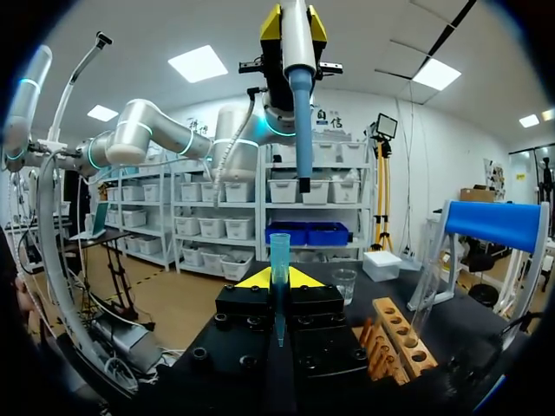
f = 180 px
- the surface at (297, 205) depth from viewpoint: 1820 mm
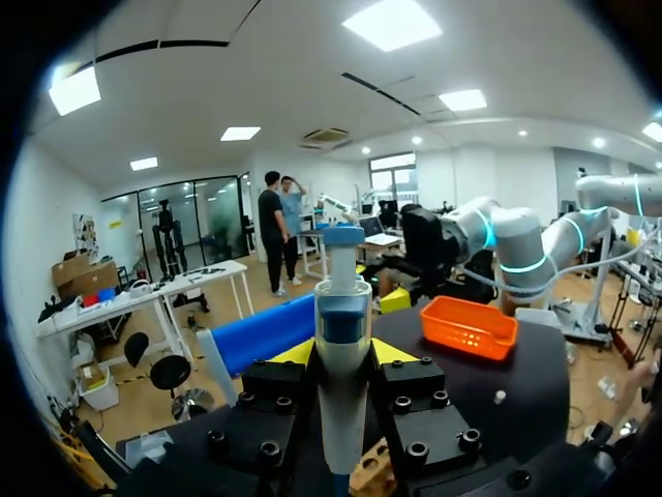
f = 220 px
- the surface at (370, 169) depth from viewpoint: 6449 mm
